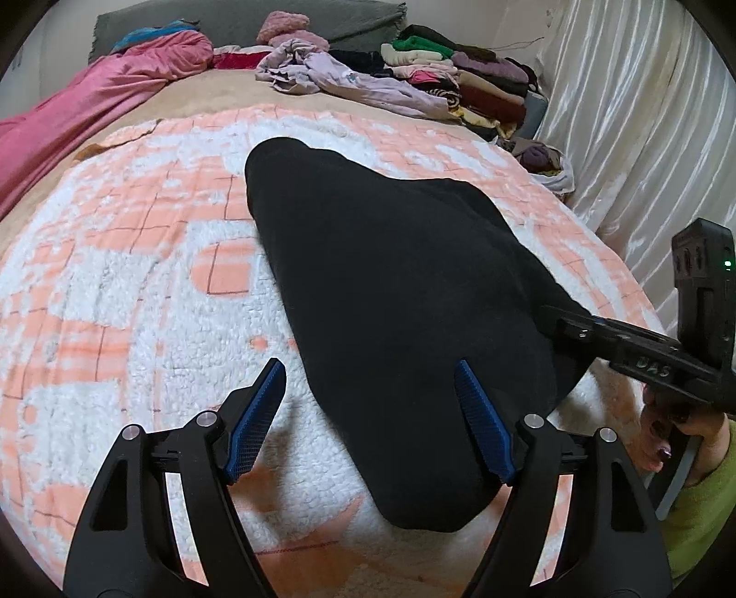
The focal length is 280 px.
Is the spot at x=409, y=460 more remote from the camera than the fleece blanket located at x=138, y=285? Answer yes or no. No.
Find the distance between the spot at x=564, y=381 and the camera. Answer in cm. 15.3 cm from the camera.
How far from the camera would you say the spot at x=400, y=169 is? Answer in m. About 0.355 m from the camera.
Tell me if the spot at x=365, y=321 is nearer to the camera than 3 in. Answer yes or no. No.
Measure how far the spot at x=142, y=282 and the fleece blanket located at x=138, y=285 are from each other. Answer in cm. It's about 0.4 cm.
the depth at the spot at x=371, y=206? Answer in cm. I'd estimate 15.6 cm.
